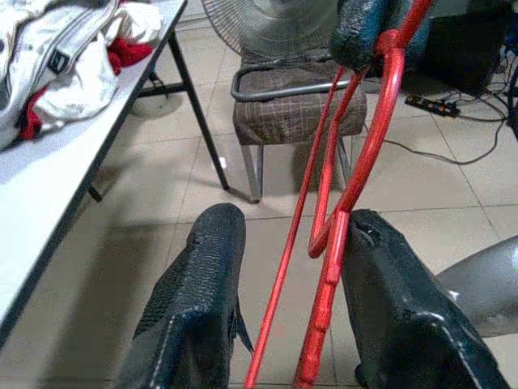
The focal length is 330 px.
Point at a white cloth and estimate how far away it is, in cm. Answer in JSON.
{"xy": [76, 96], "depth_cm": 52.1}
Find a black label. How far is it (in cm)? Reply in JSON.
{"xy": [58, 61], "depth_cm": 50.9}
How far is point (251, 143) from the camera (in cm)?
105.9
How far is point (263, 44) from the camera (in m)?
0.976
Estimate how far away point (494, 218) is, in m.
1.108
